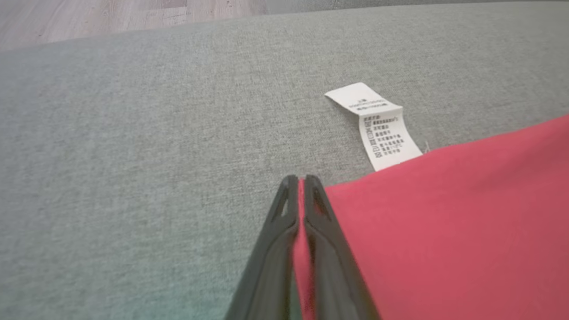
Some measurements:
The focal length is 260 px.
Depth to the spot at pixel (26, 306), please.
8.8 cm or so.
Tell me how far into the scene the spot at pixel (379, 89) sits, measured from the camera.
Somewhere near 14.0 cm.
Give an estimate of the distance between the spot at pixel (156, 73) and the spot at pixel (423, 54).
About 16.6 cm apart.
